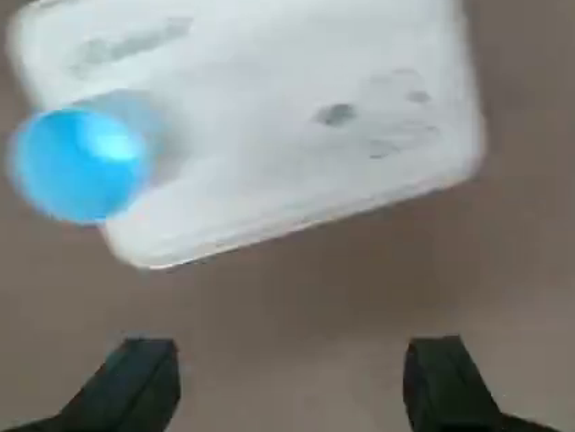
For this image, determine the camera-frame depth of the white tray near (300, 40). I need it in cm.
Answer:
38.0
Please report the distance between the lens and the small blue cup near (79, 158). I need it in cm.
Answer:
36.6
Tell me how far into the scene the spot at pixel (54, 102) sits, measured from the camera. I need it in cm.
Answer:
40.0
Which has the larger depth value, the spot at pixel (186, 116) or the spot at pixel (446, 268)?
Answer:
spot at pixel (446, 268)
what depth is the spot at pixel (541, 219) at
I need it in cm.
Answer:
44.4
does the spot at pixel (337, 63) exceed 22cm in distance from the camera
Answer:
Yes
